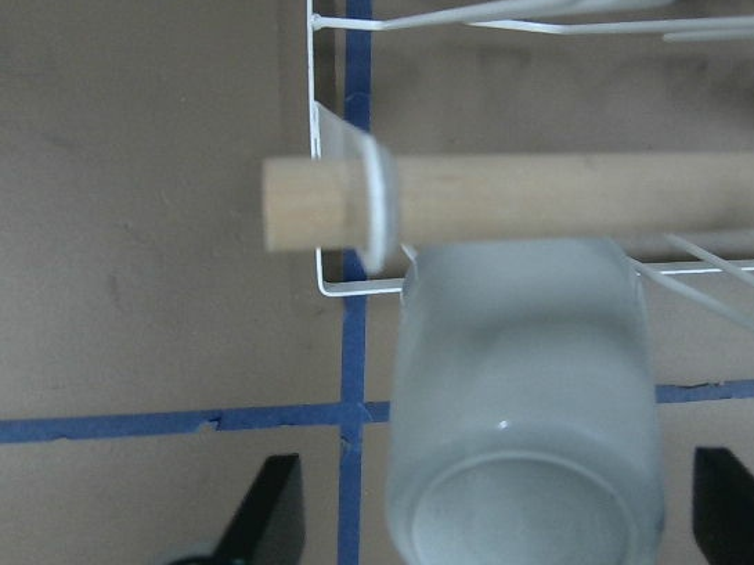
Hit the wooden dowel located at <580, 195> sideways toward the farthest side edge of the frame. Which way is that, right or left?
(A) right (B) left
(B)
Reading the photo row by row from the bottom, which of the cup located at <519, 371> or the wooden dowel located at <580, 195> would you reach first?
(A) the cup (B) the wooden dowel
(A)
